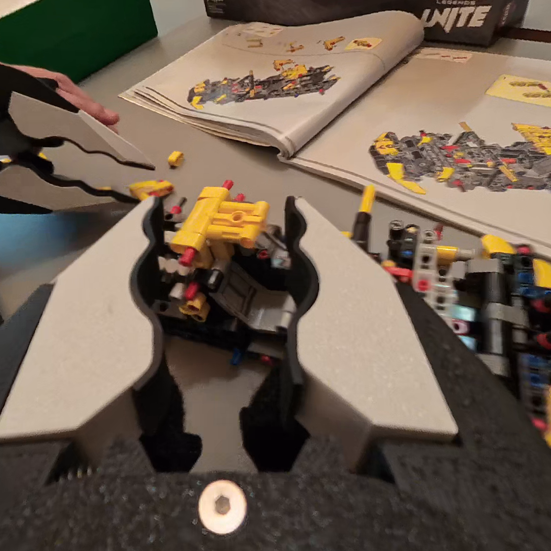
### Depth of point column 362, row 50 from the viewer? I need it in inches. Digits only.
13.0

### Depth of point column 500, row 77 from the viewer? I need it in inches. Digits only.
12.3

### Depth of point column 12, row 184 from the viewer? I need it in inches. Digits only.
9.4

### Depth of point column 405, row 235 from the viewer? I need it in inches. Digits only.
8.1

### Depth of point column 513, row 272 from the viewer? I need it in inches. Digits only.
7.5

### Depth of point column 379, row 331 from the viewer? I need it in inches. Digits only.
3.3

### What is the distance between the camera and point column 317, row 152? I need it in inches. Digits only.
11.5

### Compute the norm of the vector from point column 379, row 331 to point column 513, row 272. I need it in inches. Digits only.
5.4

